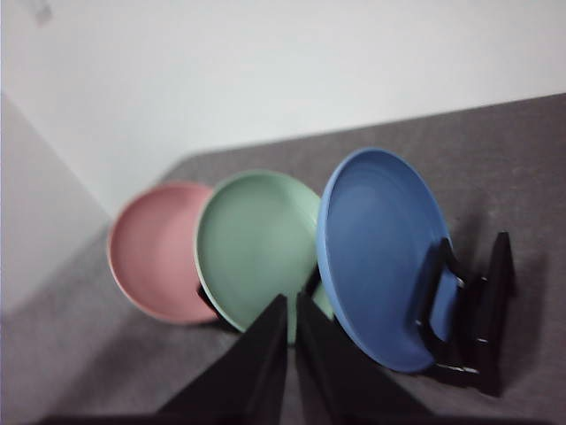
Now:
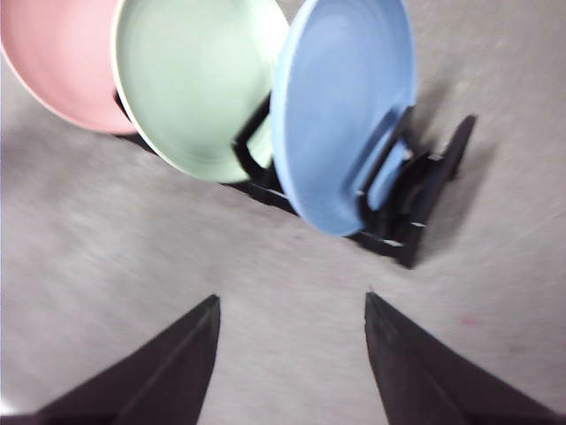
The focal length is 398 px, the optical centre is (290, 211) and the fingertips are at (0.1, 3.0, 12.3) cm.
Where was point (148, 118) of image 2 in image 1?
[227, 301]
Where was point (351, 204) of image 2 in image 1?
[418, 340]
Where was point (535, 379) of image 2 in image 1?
out of view
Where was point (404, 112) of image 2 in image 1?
[441, 244]
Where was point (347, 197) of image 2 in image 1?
[412, 333]
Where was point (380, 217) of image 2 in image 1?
[449, 346]
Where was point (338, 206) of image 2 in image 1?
[406, 343]
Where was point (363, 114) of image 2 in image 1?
[405, 255]
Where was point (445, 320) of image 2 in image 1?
out of view
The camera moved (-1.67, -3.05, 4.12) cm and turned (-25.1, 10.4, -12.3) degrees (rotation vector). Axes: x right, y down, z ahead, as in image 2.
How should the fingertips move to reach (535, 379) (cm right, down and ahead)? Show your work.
Same point in image 1: out of view, so can't triangulate
Depth by eye ~ 29.0 cm
Right of the camera = (x - centre x) * depth / focal length = (535 - 290) * 29.0 / 398 = 17.9 cm
Down from the camera = (y - centre y) * depth / focal length = (379 - 211) * 29.0 / 398 = 12.2 cm
From the fingertips = (right, down, depth) - fingertips = (17.9, 12.2, 29.0) - (0.1, 3.0, 12.3) = (17.8, 9.2, 16.7) cm
If I closed now, would that point be between the fingertips? no
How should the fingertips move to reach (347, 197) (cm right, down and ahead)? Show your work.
Same point in image 1: (412, 333)
Lens distortion: small
Corrected for the turn = (412, 333) rotated by (25.1, -10.4, 12.3) degrees = (324, 168)
Disparity in y = 168 - 197 = -29 px
Pixels from centre = 168 - 211 = -43 px
Depth = (focal length * move down - pixels from centre * move ahead) / disparity = (398 * (-3.05) - (-43) * 4.12) / (-29) = (-1213.9 - (-177.16)) / (-29) = -1036.74 / (-29) = 35.7 cm
Right of the camera = (x - centre x) * depth / focal length = (347 - 290) * 35.7 / 398 = 5.1 cm
Down from the camera = (y - centre y) * depth / focal length = (197 - 211) * 35.7 / 398 = -1.3 cm
From the fingertips = (right, down, depth) - fingertips = (5.1, -1.3, 35.7) - (0.1, 3.0, 12.3) = (5.0, -4.3, 23.4) cm
If I closed now, would that point be between the fingertips? no
